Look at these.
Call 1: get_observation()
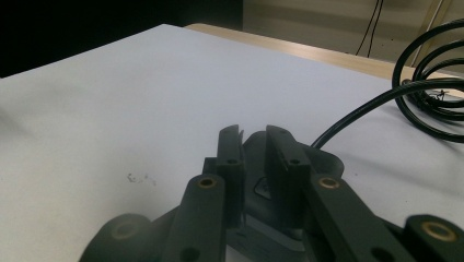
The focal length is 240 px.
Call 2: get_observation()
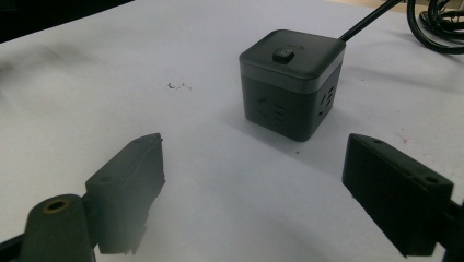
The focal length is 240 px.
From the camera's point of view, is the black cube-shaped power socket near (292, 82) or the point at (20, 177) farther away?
the point at (20, 177)
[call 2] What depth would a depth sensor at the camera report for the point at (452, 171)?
14.9 cm
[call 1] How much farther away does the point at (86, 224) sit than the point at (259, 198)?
7.9 cm
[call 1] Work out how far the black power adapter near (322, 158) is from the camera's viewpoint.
13.6 cm
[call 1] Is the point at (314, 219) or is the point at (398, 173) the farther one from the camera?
the point at (398, 173)
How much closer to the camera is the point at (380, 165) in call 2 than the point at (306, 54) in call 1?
34.0 cm
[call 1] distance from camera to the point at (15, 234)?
17.7 cm
